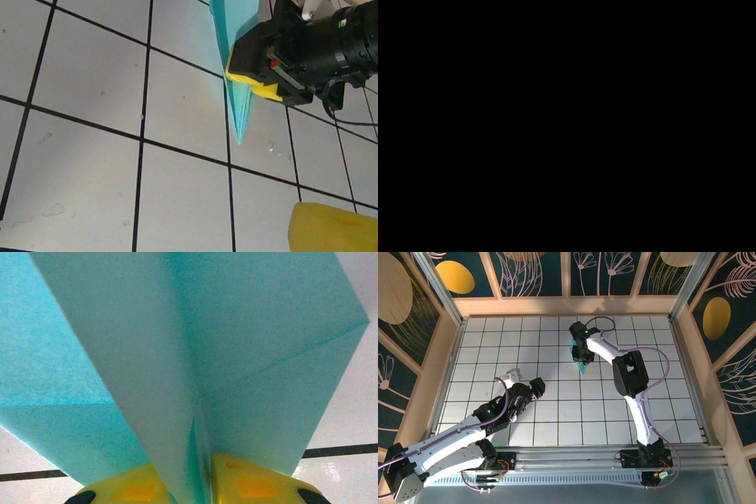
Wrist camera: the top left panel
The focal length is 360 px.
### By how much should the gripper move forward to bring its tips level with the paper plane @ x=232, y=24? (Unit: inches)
Approx. 13.1 in.

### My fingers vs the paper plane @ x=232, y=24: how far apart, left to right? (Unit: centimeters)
Right 10.5 cm.

